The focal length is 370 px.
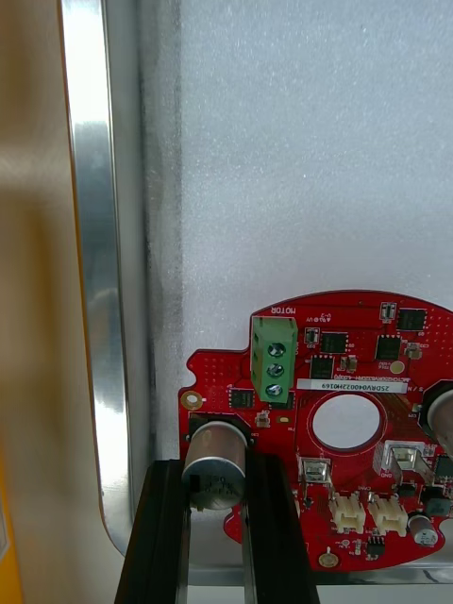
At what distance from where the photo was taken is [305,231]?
0.132 metres

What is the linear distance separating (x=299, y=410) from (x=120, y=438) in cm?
6.1

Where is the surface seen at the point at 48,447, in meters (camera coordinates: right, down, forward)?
(-0.075, 0.069, 0.164)

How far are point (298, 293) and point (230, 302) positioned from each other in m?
0.025

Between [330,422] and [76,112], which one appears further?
[330,422]

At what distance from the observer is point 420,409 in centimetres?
12.0

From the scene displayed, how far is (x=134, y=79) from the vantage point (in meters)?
0.109

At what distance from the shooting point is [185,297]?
5.41 inches

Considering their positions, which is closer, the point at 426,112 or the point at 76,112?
the point at 76,112

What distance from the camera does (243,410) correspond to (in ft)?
0.400

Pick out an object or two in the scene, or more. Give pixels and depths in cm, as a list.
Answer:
- round red circuit board (283, 416): 12.2 cm

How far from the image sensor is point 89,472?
0.168 metres

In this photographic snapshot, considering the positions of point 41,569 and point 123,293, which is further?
point 41,569

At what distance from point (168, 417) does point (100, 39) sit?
0.422 ft

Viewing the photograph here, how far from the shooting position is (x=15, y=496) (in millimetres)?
172

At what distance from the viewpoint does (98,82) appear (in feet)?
0.305

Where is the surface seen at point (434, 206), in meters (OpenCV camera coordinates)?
(0.077, -0.031, 0.130)

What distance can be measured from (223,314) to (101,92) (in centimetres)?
8.1
